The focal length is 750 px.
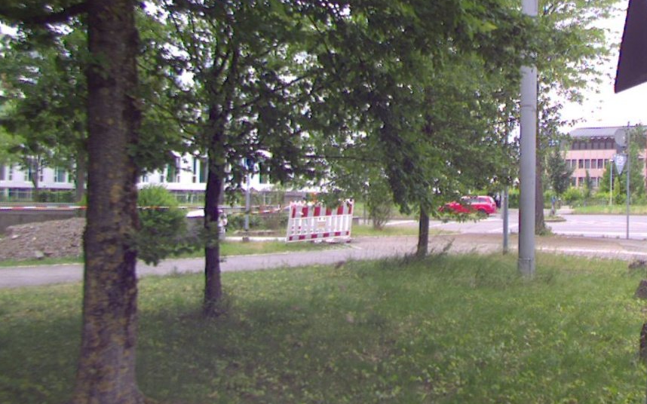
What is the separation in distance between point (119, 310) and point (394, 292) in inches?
126

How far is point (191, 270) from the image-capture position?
1311 cm

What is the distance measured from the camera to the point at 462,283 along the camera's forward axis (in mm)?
9629

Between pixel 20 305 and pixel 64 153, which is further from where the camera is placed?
pixel 64 153

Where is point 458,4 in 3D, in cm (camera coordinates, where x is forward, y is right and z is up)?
(482, 89, 125)

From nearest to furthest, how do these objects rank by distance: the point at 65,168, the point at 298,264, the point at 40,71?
the point at 298,264 < the point at 40,71 < the point at 65,168

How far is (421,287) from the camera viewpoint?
32.4 ft

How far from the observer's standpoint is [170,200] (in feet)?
57.5

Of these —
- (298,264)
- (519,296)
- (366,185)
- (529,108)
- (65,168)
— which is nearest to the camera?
(366,185)

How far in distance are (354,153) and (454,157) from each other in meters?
3.94

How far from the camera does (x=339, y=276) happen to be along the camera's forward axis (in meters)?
11.8

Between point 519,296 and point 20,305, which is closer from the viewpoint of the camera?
point 519,296

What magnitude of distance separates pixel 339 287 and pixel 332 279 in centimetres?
122

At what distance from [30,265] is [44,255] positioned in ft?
3.00

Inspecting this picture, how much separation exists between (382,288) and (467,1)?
5.54 meters

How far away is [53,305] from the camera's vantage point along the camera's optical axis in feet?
30.6

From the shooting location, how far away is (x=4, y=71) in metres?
26.4

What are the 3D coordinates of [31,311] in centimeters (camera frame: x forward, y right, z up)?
(910, -327, -119)

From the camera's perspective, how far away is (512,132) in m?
11.8

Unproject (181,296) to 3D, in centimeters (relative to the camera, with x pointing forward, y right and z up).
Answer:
(954, -170, -111)

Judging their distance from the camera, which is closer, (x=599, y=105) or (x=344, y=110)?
(x=344, y=110)

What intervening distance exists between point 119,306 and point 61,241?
7944mm

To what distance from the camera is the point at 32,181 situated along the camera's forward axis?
8125 cm
